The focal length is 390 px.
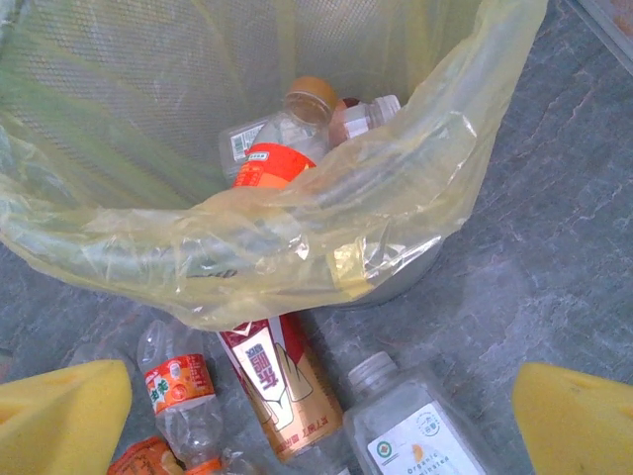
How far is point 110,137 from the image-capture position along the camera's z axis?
255 millimetres

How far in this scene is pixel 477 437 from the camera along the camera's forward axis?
0.283m

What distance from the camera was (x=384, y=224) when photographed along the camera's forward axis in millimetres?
111

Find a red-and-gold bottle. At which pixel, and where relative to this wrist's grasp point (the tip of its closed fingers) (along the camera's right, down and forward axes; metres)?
(278, 380), offset (-0.035, 0.085, 0.224)

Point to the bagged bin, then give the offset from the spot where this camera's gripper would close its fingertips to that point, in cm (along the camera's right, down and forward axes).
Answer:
(298, 242), offset (-0.7, -3.3, 1.4)

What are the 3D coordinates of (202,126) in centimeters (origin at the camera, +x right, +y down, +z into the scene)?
(-10.6, -9.7, 34.5)

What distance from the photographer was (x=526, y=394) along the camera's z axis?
0.089 meters

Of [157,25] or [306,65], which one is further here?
[306,65]

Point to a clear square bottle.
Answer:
[420, 435]

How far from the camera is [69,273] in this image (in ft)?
0.451

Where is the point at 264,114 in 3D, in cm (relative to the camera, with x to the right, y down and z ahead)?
(-5.7, -12.2, 39.1)

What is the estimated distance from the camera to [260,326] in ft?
1.105

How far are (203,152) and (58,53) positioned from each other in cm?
13.9

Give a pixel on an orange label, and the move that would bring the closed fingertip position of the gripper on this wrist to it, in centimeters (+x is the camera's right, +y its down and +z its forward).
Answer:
[268,163], offset (-3.5, -8.2, 16.6)

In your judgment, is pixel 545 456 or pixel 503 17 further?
pixel 503 17

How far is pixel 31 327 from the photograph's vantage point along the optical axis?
19.72 inches

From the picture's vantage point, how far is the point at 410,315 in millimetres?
365

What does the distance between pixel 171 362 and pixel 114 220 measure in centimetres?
26.2

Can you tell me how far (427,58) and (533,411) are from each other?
0.868 ft

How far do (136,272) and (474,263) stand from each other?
31.4cm

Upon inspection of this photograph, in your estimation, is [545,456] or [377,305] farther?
[377,305]
